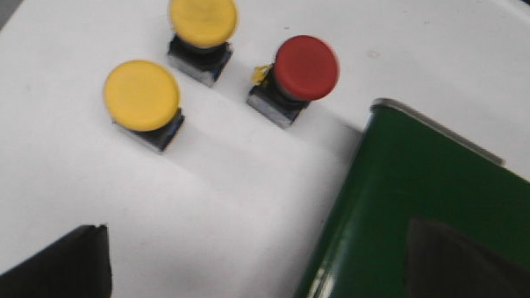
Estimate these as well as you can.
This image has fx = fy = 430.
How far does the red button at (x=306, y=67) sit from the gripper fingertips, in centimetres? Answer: 15.5
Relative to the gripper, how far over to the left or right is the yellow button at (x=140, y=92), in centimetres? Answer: 5.8 to the left
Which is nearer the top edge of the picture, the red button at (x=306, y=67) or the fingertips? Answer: the red button at (x=306, y=67)
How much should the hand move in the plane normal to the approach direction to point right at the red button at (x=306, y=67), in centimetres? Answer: 3.0 to the right; 3.2 up
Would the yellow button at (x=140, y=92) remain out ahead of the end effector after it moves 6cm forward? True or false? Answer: true
